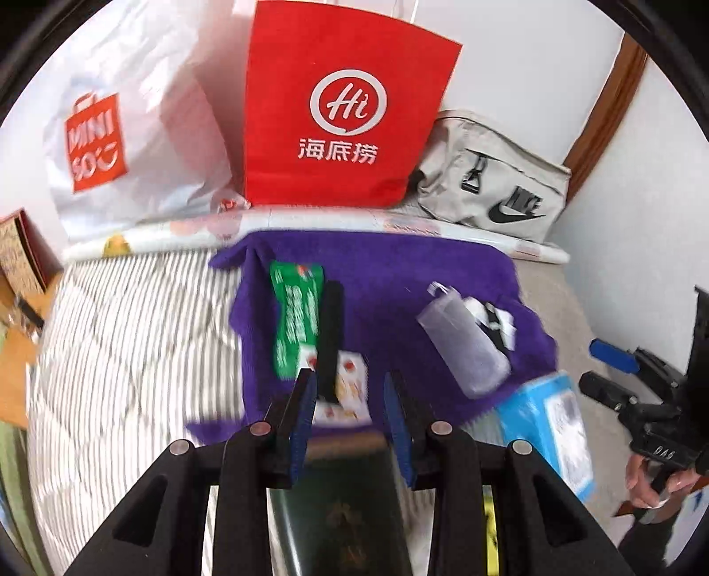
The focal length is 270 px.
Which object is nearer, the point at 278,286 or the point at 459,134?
the point at 278,286

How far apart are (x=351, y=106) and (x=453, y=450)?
316mm

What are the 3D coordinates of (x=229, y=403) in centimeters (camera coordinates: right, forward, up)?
(-10.2, 20.5, -8.1)

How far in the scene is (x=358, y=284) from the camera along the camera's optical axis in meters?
0.296

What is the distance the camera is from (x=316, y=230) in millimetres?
283

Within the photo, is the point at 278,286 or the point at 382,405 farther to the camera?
the point at 278,286

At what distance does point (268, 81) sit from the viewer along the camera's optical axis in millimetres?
197

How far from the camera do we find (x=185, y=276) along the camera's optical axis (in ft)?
0.840

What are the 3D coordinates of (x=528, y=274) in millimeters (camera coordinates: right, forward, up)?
(324, 415, 60)

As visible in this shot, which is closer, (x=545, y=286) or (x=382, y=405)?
(x=382, y=405)

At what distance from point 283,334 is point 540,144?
666 millimetres

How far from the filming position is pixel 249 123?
0.235 m

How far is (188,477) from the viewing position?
0.054 m

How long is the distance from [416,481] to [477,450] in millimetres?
22

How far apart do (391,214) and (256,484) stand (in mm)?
334

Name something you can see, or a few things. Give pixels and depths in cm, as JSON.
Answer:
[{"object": "small fruit-print sachet", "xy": [350, 395], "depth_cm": 22.1}, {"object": "purple towel", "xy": [390, 275], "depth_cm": 31.1}, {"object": "black strap", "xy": [331, 341], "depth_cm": 24.3}, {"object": "dark green booklet", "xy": [350, 501], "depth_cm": 13.3}]

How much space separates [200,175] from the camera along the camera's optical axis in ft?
0.796

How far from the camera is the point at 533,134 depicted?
402mm
